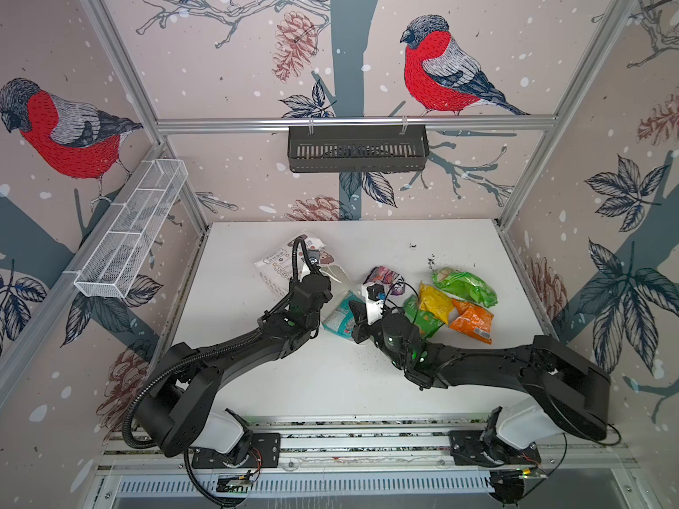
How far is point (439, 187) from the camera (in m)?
1.15
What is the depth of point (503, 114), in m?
0.95
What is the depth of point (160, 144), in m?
0.96
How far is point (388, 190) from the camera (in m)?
1.18
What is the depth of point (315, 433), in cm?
77.2
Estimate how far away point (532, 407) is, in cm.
54.0
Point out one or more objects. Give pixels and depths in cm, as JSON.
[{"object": "black hanging basket", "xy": [328, 152], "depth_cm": 107.0}, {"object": "aluminium mounting rail", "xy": [340, 439], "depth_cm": 77.4}, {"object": "white wire mesh basket", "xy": [135, 221], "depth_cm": 81.1}, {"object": "aluminium frame crossbar", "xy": [162, 122], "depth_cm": 93.7}]
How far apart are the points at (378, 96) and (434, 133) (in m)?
0.22
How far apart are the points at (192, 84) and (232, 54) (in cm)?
15.5
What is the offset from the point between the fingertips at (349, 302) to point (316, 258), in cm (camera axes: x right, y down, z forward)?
-8.1, -11.6, -8.1
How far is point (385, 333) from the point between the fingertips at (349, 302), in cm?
20.3
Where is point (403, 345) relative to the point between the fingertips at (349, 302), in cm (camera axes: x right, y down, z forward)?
9.9, 5.3, -18.9
